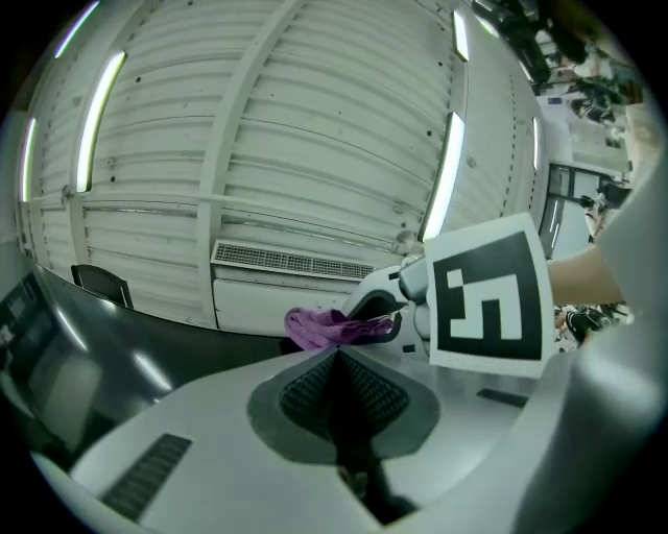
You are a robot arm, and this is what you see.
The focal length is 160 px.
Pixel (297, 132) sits 95.2 cm from the camera.
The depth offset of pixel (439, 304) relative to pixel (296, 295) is -105.1 cm.
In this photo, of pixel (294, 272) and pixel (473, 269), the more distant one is pixel (294, 272).
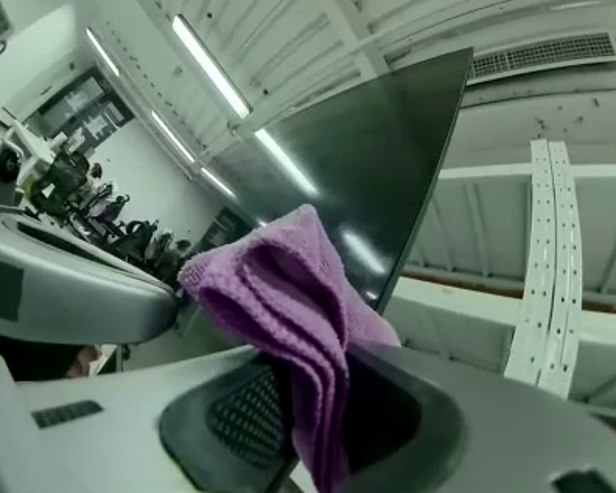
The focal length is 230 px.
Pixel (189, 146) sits 404.5 cm from the camera.
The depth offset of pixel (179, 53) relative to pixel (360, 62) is 85.1 cm.
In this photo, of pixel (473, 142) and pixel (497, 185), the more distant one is pixel (473, 142).
